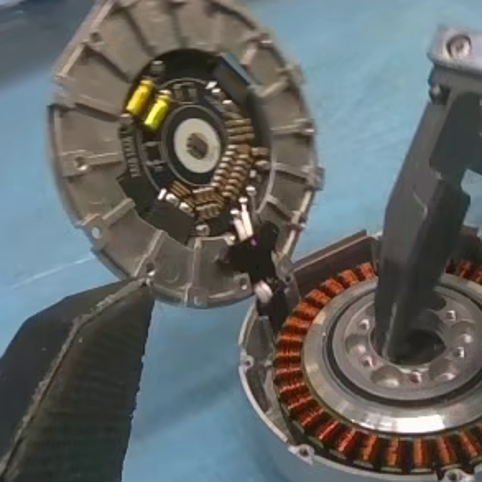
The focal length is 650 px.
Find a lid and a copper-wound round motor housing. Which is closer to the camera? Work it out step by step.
Lid: at (180, 125), depth ≈ 17.9 cm
Copper-wound round motor housing: at (428, 443), depth ≈ 15.1 cm
Comparison: 15.1 < 17.9
Closer: copper-wound round motor housing
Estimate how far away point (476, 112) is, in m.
0.157
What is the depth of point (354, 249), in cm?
20.8
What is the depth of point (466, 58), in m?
0.150
